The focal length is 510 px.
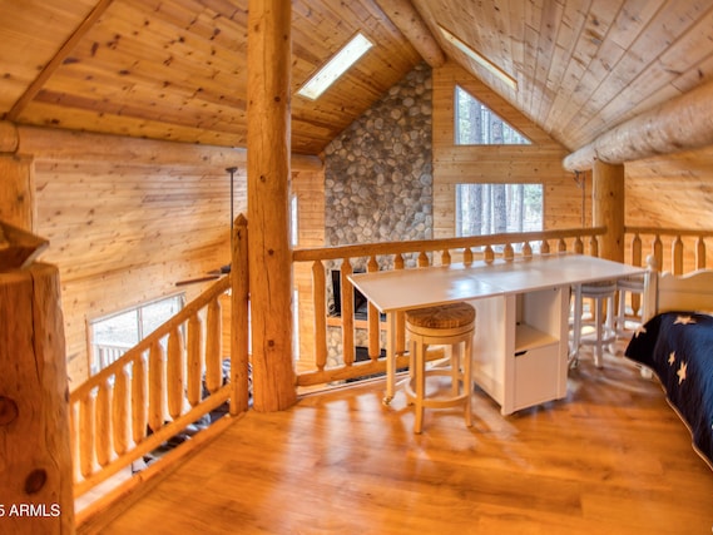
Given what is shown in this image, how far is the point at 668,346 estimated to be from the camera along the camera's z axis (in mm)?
2706

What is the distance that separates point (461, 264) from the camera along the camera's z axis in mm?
3304

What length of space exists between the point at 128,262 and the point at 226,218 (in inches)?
59.0

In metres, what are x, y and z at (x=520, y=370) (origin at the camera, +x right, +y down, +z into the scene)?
(0.89, 0.56, 2.75)

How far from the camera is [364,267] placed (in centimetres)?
817

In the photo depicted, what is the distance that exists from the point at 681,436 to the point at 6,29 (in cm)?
412

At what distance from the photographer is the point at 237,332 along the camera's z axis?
291cm

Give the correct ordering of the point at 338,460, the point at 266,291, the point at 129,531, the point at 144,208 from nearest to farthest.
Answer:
the point at 129,531, the point at 338,460, the point at 266,291, the point at 144,208

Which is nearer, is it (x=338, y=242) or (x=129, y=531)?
(x=129, y=531)

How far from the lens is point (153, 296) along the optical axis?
287 inches

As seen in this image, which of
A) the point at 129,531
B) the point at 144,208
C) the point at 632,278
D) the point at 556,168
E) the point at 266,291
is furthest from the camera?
the point at 556,168

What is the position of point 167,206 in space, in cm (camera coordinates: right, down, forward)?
(-226, -73, 621)

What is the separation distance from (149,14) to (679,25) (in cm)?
314

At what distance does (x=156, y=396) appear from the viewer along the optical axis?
9.54ft

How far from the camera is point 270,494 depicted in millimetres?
2173

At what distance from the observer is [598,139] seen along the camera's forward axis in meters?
4.34

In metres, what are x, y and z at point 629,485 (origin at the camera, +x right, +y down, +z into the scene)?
(1.15, 0.92, 2.13)

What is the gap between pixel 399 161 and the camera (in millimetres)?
7817

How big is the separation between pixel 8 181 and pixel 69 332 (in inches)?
119

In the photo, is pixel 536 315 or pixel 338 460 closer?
pixel 338 460

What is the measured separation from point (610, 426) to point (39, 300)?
2.64 metres

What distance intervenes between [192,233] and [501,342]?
18.3ft

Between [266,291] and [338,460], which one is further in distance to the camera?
[266,291]
